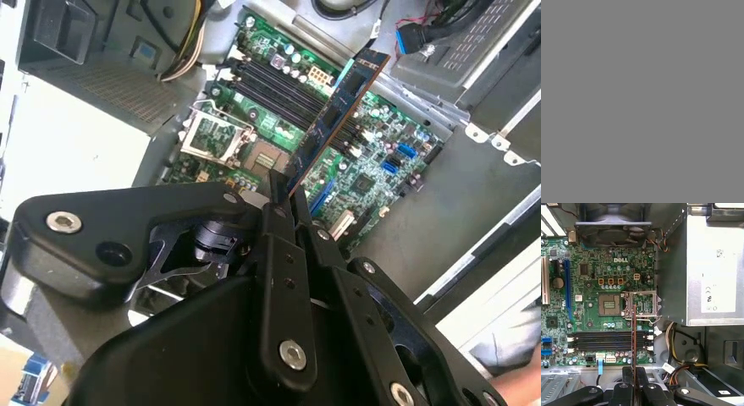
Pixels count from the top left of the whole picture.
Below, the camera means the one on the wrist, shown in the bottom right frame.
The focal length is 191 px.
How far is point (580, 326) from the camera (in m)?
0.370
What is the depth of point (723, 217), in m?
0.212
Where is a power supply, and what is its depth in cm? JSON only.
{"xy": [716, 275], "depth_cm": 22.6}
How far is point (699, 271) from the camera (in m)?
0.225
